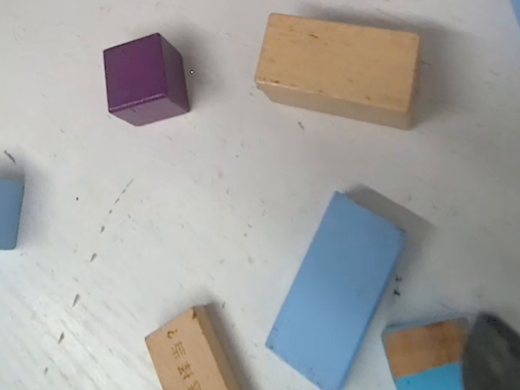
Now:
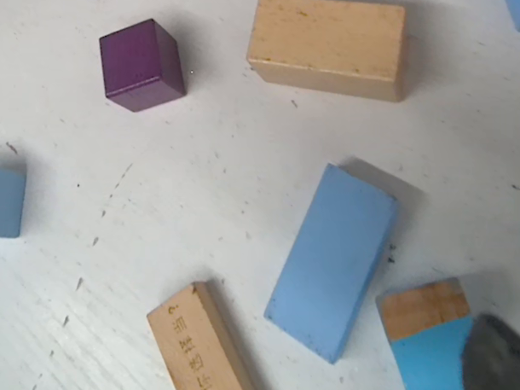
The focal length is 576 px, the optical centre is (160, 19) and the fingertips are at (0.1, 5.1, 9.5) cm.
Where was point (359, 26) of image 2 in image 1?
[371, 52]
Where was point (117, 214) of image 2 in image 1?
[116, 231]
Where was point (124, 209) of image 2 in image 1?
[123, 226]
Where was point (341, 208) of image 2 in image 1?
[348, 237]
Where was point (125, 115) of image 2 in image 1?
[127, 129]
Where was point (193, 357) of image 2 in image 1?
[191, 384]
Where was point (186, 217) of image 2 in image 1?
[187, 237]
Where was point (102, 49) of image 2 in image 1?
[106, 61]
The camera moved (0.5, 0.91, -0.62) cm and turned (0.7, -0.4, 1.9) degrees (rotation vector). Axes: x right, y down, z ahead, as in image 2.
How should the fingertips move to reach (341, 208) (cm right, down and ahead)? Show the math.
Match in image 1: (348, 237)
Lens distortion: small, but non-square pixels can throw off triangulation
Depth by eye ≈ 22.1 cm
Right of the camera ≈ 7.0 cm
Down from the camera ≈ 6.8 cm
From the fingertips = (right, down, depth) - fingertips = (7.0, 6.8, 22.1) - (0.1, 5.1, 9.5) = (6.9, 1.7, 12.6) cm
Would the fingertips close on that exact spot? no
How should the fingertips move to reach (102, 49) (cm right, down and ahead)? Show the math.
Match in image 1: (106, 61)
Lens distortion: small
With the camera's turn undone = (106, 61) rotated by (-0.7, 0.4, -1.9) degrees = (112, 70)
Disparity in y = 70 - 49 = 21 px
Pixels from centre = 70 - 19 = 51 px
Depth = (focal length * move down - pixels from centre * move ahead) / disparity = (576 * 0.91 - 51 * (-0.62)) / 21 = (524.16 - (-31.62)) / 21 = 555.78 / 21 = 26.5 cm
Right of the camera = (x - centre x) * depth / focal length = (102 - 160) * 26.5 / 576 = -2.7 cm
Down from the camera = (y - centre y) * depth / focal length = (49 - 19) * 26.5 / 576 = 1.4 cm
From the fingertips = (right, down, depth) - fingertips = (-2.7, 1.4, 26.5) - (0.1, 5.1, 9.5) = (-2.8, -3.7, 17.0) cm
Would the fingertips close on that exact spot? no
